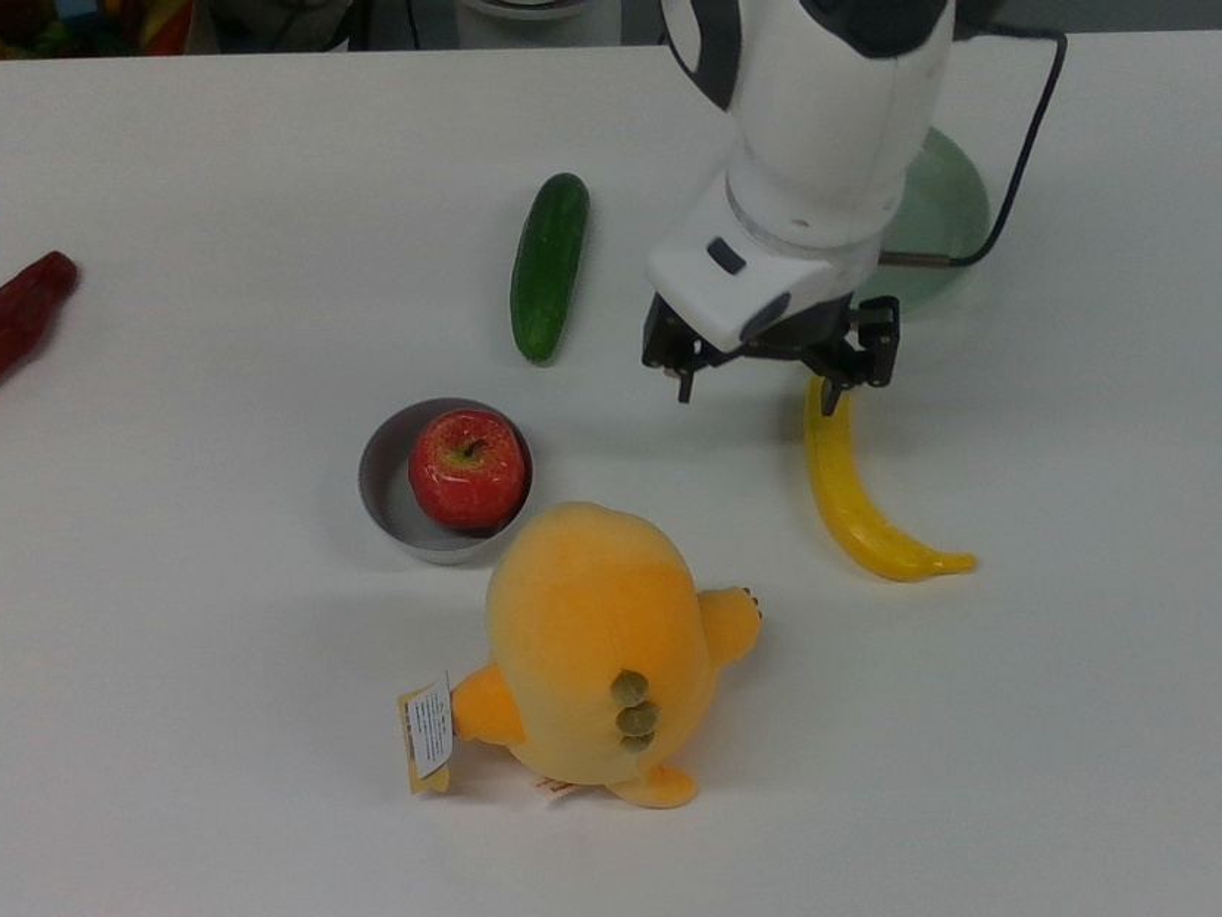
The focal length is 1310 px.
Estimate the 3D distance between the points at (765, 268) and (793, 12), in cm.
13.6
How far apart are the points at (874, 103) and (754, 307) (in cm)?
12.3
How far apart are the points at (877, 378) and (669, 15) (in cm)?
25.7
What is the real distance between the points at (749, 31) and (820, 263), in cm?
11.6
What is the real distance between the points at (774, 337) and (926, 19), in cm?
21.7
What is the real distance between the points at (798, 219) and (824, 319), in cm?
9.8
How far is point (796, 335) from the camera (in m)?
0.714
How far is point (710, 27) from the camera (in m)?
0.590
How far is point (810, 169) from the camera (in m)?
0.583
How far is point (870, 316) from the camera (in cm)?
75.6
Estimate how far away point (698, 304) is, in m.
0.642
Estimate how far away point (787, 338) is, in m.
0.715
